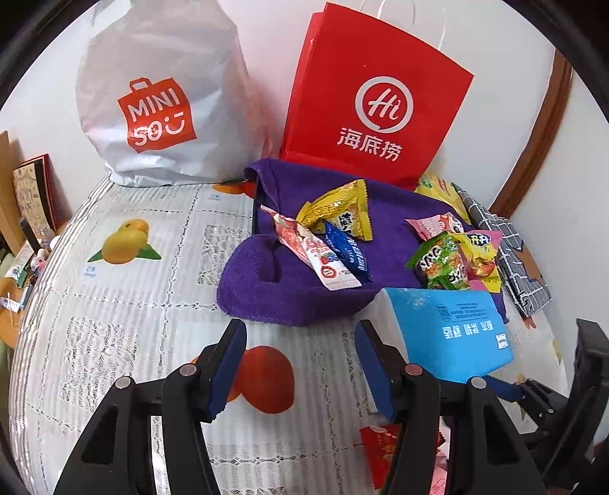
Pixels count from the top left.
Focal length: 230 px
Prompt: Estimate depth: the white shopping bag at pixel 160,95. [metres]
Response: Roughly 0.164 metres.

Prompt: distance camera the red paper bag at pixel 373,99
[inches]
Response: About 9.2 inches.

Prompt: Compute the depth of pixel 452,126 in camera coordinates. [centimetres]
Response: Maybe 36.7 centimetres.

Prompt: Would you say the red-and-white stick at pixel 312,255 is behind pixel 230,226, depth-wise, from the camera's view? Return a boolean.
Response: False

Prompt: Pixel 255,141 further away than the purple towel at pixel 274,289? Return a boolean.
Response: True

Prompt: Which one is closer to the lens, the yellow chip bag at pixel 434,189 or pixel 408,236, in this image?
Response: Pixel 408,236 sits closer.

